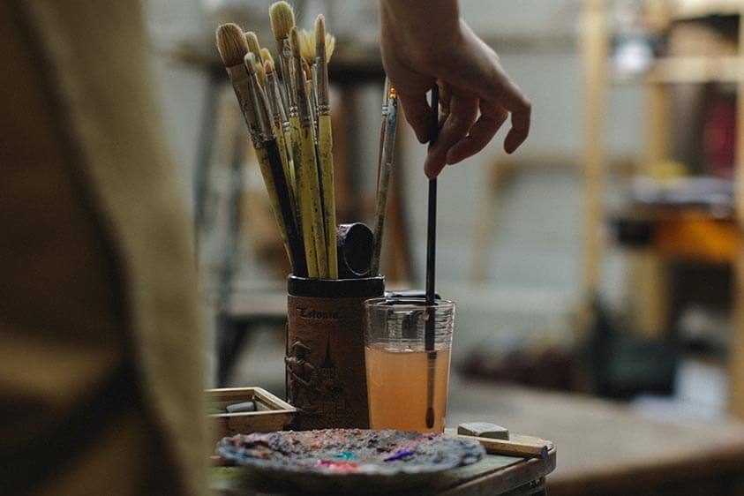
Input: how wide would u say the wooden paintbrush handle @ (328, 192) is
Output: ~1 centimetre
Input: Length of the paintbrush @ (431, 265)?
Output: ~29 centimetres
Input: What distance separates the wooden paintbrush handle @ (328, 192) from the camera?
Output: ~144 centimetres
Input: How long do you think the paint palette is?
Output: ~19 centimetres
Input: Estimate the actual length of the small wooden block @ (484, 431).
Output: ~4 centimetres
